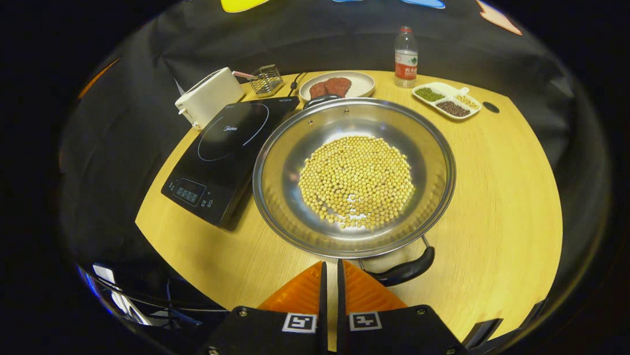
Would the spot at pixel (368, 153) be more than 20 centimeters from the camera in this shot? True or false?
True

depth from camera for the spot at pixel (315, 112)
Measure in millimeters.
About 299 millimeters

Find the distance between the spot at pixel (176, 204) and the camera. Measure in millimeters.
About 369 millimeters

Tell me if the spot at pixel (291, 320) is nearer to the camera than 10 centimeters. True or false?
True

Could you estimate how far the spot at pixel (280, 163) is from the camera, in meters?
About 0.289 meters

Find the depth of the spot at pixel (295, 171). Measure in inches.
About 11.7 inches

